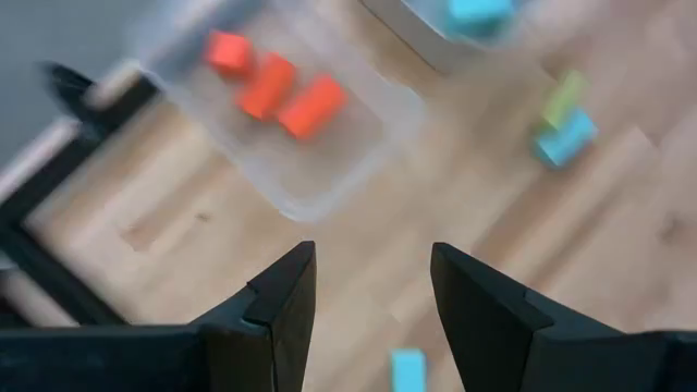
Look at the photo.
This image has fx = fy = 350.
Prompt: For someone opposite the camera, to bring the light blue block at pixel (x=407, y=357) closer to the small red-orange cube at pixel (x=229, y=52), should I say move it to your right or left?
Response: right

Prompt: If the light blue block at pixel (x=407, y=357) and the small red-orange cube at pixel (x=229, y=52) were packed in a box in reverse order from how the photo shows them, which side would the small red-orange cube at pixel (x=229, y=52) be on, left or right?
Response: right

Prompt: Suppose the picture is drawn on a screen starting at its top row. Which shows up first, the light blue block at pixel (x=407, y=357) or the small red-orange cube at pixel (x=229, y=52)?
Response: the small red-orange cube

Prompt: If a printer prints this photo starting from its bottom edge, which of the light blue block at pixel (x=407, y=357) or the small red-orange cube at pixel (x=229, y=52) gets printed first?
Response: the light blue block

